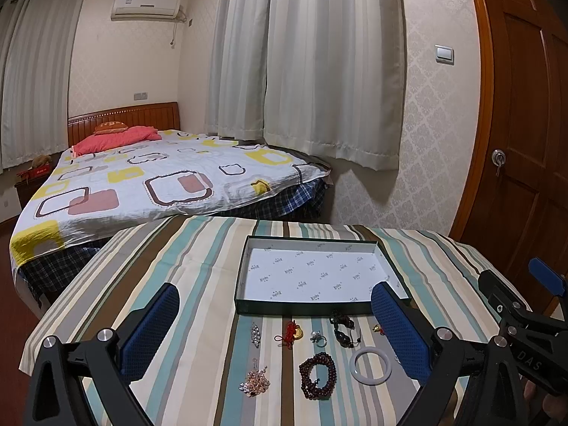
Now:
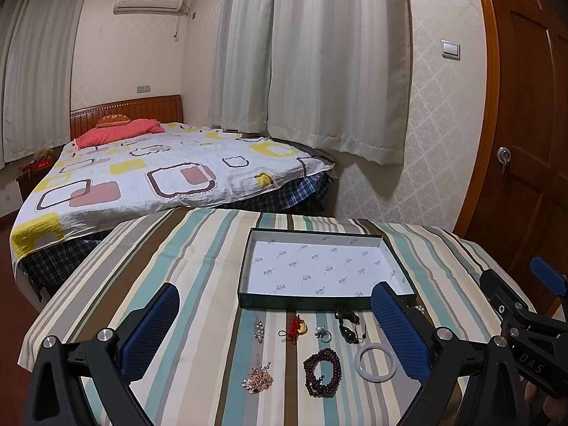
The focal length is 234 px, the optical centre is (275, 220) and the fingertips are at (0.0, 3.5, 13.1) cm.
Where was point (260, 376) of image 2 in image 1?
[257, 380]
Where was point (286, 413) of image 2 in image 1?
[282, 415]
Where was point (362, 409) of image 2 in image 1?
[358, 412]
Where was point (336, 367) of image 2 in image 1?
[332, 371]
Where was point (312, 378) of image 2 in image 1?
[307, 381]
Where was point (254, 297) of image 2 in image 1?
[250, 303]
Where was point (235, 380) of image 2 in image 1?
[233, 384]
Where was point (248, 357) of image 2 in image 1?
[245, 362]
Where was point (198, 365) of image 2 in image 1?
[196, 370]
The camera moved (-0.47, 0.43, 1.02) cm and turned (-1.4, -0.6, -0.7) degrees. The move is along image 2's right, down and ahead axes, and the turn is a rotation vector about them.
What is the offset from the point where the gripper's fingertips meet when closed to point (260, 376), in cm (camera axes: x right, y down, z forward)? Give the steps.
Match in image 1: (257, 380)
Lens distortion: too large to triangulate
Depth ~ 26.0 cm
Right of the camera ~ -2.1 cm
Down from the camera ~ 20.9 cm
Offset = (right, down, depth) - fingertips = (-2.1, 20.9, 26.0) - (0.0, 3.5, 13.1) = (-2.1, 17.4, 12.9) cm
Would the fingertips close on that exact spot? no
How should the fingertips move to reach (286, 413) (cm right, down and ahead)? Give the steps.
Match in image 1: (282, 415)
Lens distortion: too large to triangulate
Depth ~ 21.2 cm
Right of the camera ~ 1.2 cm
Down from the camera ~ 23.7 cm
Offset = (right, down, depth) - fingertips = (1.2, 23.7, 21.2) - (0.0, 3.5, 13.1) = (1.2, 20.2, 8.1) cm
Would the fingertips close on that exact spot? no
